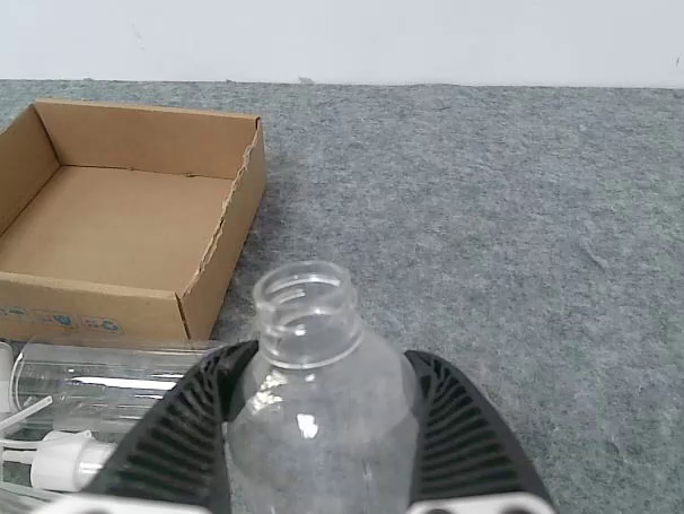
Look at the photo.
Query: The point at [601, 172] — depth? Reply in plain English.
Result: The camera is separated from the point at [601, 172] by 0.374 m.
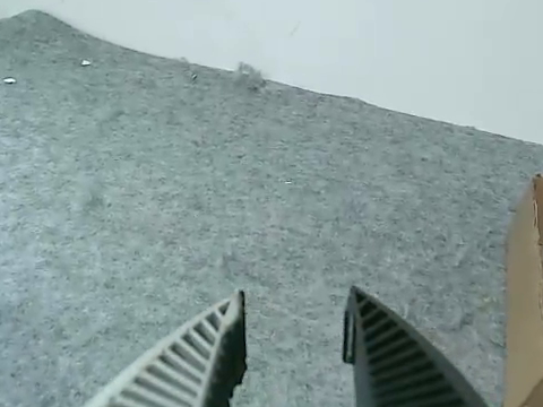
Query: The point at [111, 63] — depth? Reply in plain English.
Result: The camera is separated from the point at [111, 63] by 0.473 m.
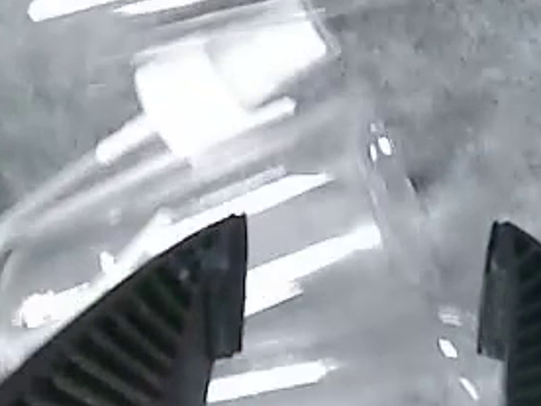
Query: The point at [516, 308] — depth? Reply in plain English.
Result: The camera is separated from the point at [516, 308] by 0.112 m.
